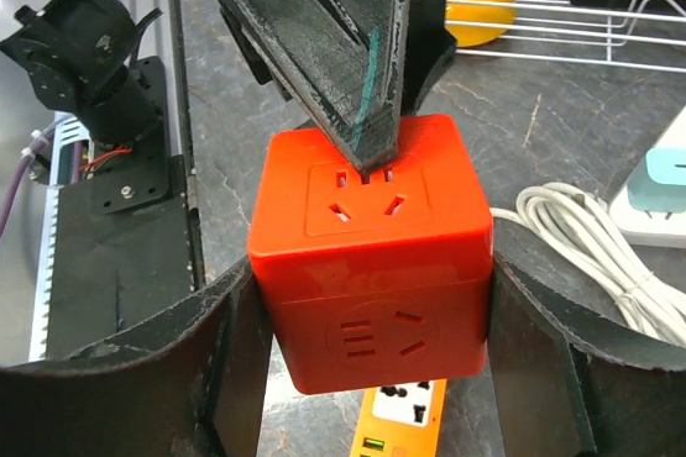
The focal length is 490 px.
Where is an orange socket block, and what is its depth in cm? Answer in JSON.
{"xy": [372, 268], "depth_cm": 11.6}
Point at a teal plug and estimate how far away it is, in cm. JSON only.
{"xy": [669, 178], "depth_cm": 31.0}
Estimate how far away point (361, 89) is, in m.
0.135
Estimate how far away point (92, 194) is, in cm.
43.5
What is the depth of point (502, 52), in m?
0.492
